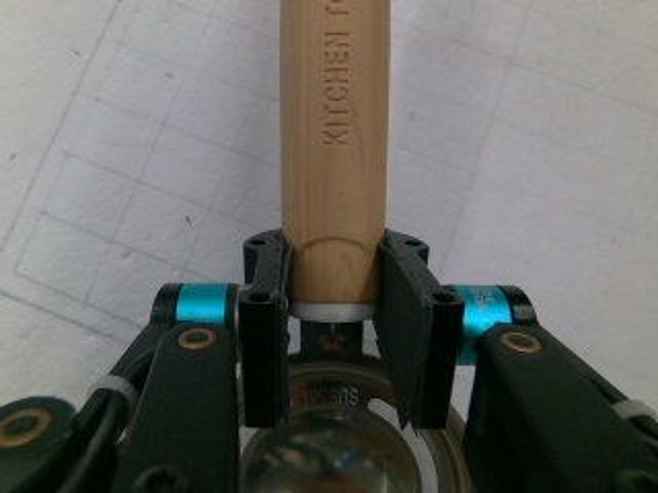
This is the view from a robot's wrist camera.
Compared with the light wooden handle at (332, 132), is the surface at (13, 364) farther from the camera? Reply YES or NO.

YES

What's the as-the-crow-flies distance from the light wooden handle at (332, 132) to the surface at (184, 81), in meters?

About 0.08 m

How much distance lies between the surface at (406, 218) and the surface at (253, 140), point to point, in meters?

About 0.05 m

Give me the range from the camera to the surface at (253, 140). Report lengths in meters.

About 0.14 m

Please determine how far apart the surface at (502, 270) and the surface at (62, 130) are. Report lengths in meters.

About 0.14 m

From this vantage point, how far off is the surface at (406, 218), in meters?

About 0.14 m

